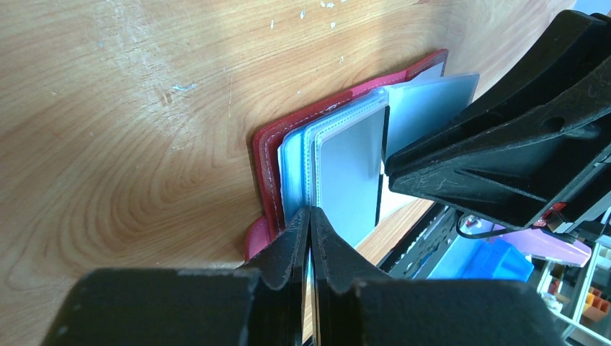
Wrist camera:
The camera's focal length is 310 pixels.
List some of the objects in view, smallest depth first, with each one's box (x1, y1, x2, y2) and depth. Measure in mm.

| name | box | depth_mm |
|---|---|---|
| dark red leather wallet | [245, 49, 448, 260] | 120 |
| blue plastic card holder | [278, 74, 478, 247] | 146 |
| blue plastic bin | [462, 239, 534, 282] | 716 |

